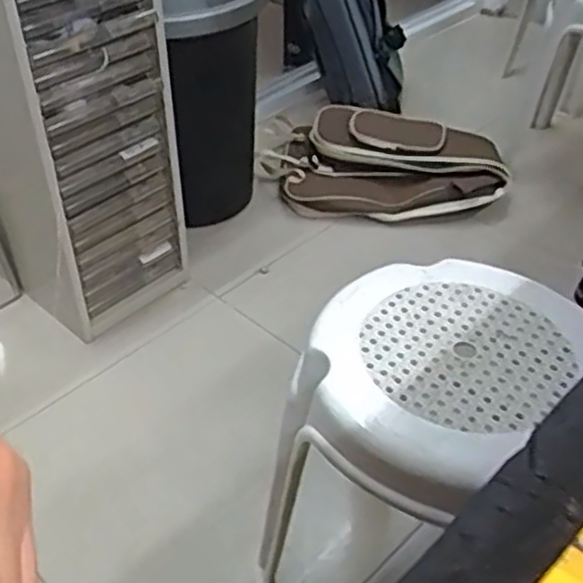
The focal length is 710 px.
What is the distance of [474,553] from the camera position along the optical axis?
239 millimetres

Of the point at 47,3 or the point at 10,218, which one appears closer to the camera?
the point at 47,3

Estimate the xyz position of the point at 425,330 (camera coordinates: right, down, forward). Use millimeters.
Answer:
(143, 42, 789)

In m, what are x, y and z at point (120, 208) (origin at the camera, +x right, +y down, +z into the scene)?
(-0.323, -0.157, 1.313)

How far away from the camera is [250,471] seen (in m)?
1.16

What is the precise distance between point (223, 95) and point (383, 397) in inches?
41.78

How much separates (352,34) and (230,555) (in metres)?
1.35

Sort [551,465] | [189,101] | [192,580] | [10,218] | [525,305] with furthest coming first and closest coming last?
[189,101]
[10,218]
[192,580]
[525,305]
[551,465]

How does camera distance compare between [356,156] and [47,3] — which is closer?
[47,3]

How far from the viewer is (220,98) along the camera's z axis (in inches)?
62.75

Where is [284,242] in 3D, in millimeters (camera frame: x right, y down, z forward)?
(-20, -118, 1712)

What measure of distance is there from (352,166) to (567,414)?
59.07 inches

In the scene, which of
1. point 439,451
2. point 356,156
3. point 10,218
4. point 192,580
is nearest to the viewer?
point 439,451

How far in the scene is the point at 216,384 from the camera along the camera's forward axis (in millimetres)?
1335

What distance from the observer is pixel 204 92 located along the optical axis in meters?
1.59

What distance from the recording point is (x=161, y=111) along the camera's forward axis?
1.27 metres

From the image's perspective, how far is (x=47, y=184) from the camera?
1.17 meters

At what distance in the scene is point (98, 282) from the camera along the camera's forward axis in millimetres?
1364

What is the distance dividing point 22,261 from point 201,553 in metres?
0.68

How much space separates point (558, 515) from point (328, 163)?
1568mm

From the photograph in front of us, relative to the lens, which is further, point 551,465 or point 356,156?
point 356,156

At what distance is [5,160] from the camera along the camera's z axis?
1.26 m

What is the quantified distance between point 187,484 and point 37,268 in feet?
1.70
